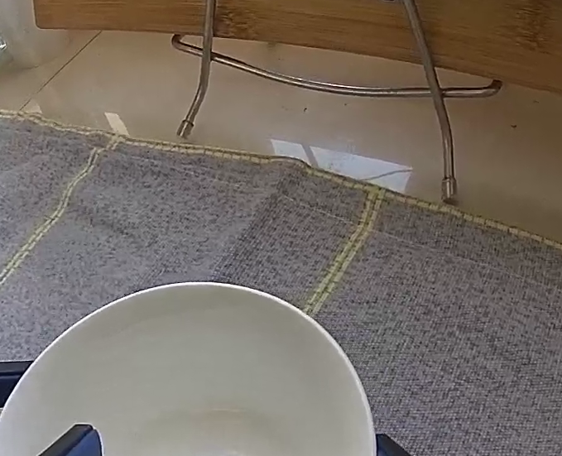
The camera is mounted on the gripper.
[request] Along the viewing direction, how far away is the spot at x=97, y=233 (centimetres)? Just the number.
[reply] 29.8
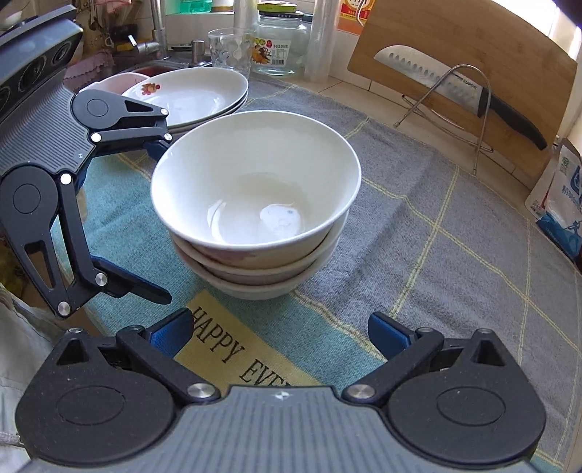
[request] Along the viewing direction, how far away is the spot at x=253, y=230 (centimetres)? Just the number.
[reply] 16.9
